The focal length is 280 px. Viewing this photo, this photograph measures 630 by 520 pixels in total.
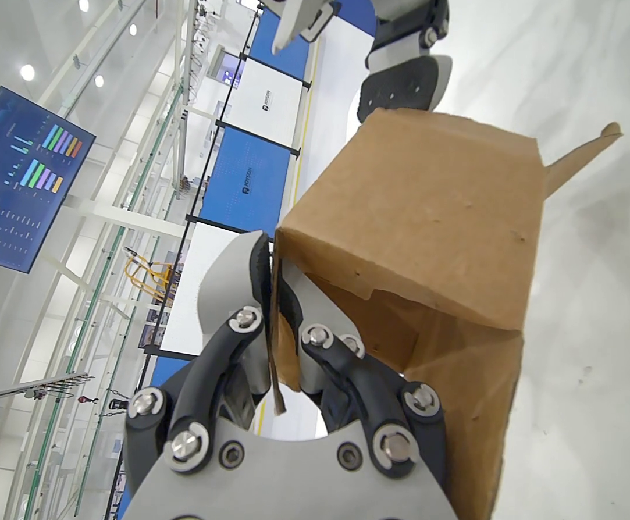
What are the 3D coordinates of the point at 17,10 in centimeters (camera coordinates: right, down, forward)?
(-407.1, -346.9, 303.1)

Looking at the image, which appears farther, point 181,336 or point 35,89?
point 35,89

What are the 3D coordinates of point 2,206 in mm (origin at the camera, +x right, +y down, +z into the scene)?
(-2833, -496, 2141)

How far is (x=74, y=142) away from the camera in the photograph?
8.439 ft

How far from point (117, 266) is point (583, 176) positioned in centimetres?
672.1

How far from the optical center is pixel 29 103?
229.7cm

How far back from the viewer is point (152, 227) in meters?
3.129

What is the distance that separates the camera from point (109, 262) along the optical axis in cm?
527.1

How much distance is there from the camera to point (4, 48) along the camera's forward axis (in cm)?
302.8

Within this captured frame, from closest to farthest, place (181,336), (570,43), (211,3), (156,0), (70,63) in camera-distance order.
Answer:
(570,43) → (181,336) → (70,63) → (156,0) → (211,3)

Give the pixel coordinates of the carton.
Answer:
(422,210)

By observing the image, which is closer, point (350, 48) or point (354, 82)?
point (354, 82)

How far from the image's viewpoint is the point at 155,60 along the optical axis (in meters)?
5.655

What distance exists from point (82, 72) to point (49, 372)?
512.8 centimetres

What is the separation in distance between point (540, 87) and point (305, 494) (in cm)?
35.5

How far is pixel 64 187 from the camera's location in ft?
8.125

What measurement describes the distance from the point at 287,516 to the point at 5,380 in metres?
6.410

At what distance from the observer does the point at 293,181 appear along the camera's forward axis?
361.0 centimetres
